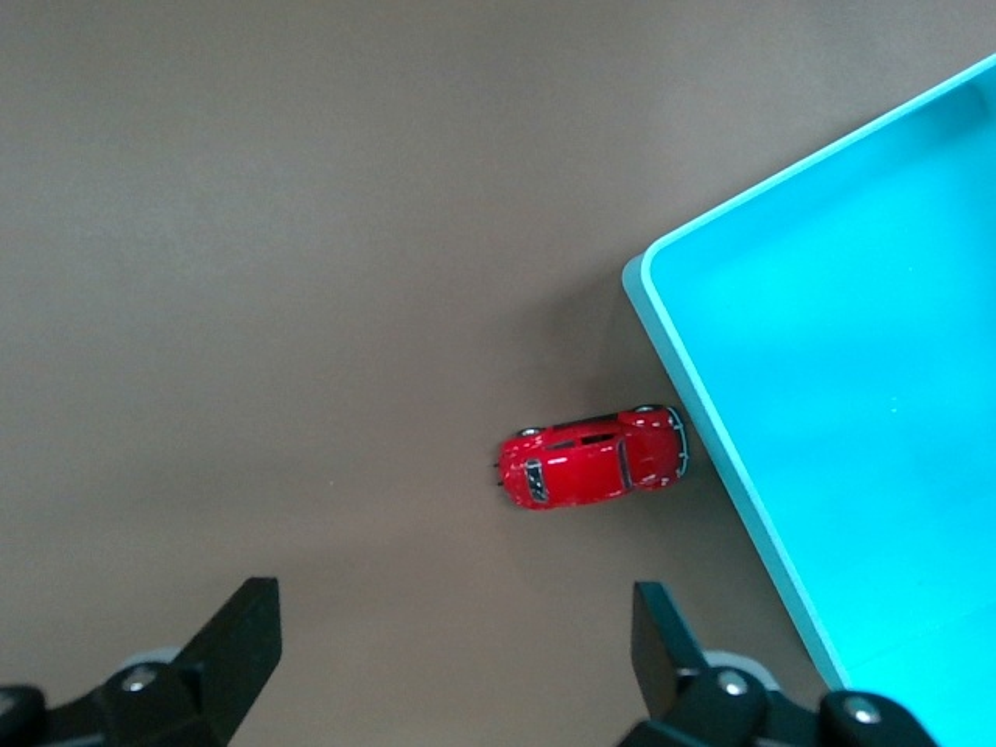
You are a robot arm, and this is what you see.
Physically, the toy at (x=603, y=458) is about 10.9cm in length.
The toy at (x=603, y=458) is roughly 4.7cm across.
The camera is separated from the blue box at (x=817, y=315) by 34.9cm.
